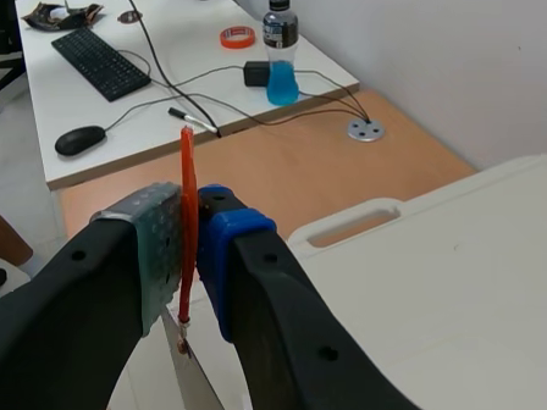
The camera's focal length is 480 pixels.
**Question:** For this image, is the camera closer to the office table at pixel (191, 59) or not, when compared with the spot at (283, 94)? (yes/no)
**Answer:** No.

